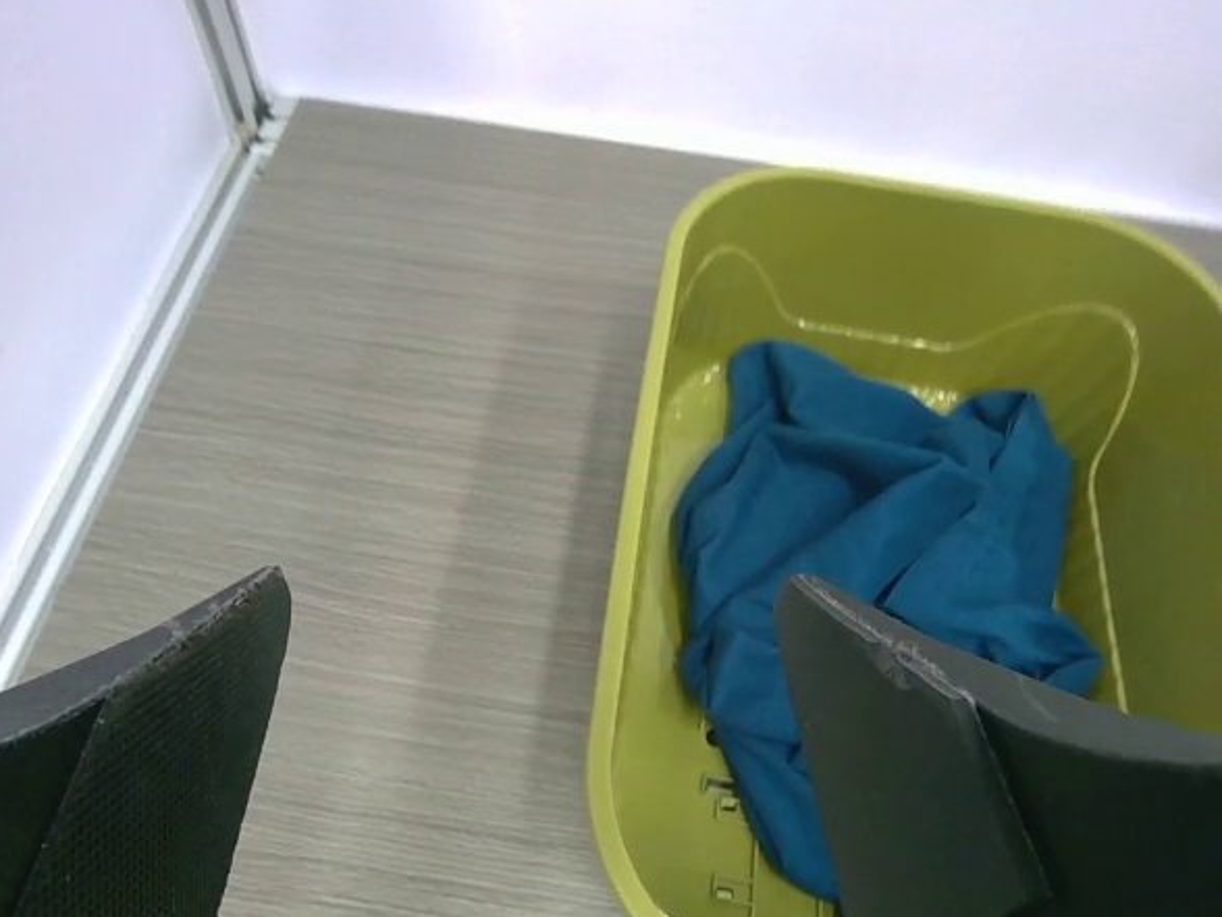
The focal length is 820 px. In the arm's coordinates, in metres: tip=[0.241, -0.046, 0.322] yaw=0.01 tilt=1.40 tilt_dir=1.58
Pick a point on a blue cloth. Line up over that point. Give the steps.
Blue cloth: at (927, 512)
Going straight down, the gripper lands at: (527, 833)
Error right in the picture ≈ 0.203 m
Error up in the picture ≈ 0.143 m
Picture right, in the arm's axes = (cos(yaw), sin(yaw)) = (cos(0.01), sin(0.01)) = (1.000, 0.010)
Picture up, in the arm's axes = (-sin(yaw), cos(yaw)) = (-0.010, 1.000)
Move = error right × picture right + error up × picture up = 0.203 × (1.000, 0.010) + 0.143 × (-0.010, 1.000) = (0.202, 0.145) m
Goal = tip + move = (0.241, -0.046) + (0.202, 0.145) = (0.443, 0.099) m
Length of the move = √(0.202² + 0.145²) = 0.249 m
Lined up to begin with (within 0.02 m)? 0.249 ≥ 0.02, so no
